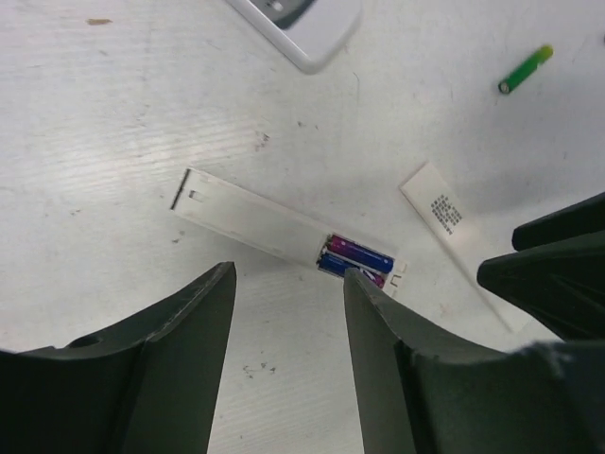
Prompt: Looking at this photo, which direction (right or left) should the gripper shift to avoid the blue battery located at x=328, y=262?
1: left
2: right
Response: 1: left

Prompt: In the image, should the white remote control located at x=307, y=28 move up or down to reach the blue battery located at x=328, y=262?
1: up
2: down
Response: 2: down

Prompt: Advancing 3 cm: do the gripper fingertips pass the blue battery located at x=328, y=262?
1: No
2: Yes
Response: 1: No

